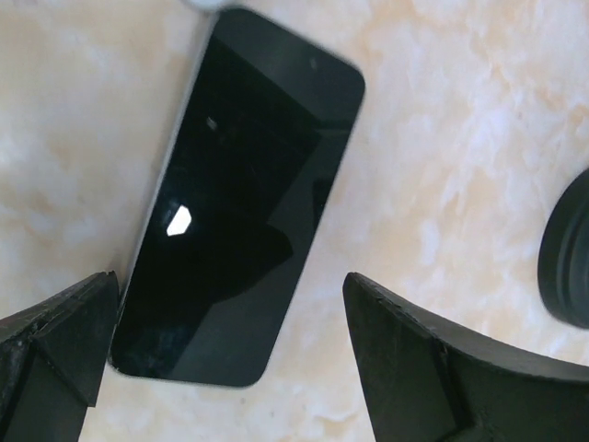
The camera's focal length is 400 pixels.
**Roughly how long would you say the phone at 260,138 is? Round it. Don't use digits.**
fifteen centimetres

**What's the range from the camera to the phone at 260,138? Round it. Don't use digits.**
sixteen centimetres

